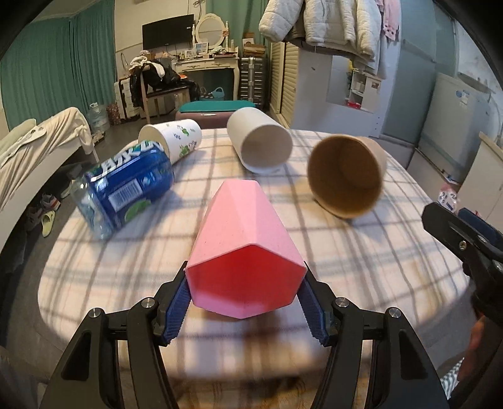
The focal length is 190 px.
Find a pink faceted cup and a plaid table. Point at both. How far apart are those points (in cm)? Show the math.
Pink faceted cup: pixel (245, 252), depth ~ 8.9 cm
Plaid table: pixel (362, 252), depth ~ 16.4 cm
Difference in the image plane ~ 11.7 cm
Depth difference = 16.4 - 8.9 = 7.5 cm
Straight-line distance = sqrt(difference in the image plane**2 + depth difference**2) = sqrt(11.7**2 + 7.5**2) = 13.9 cm
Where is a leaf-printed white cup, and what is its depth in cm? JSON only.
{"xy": [176, 138], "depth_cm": 23.1}
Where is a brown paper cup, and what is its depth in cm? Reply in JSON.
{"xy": [346, 176], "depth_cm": 23.6}
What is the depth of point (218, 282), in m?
0.097
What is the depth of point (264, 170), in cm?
25.3
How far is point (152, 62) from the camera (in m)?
1.226
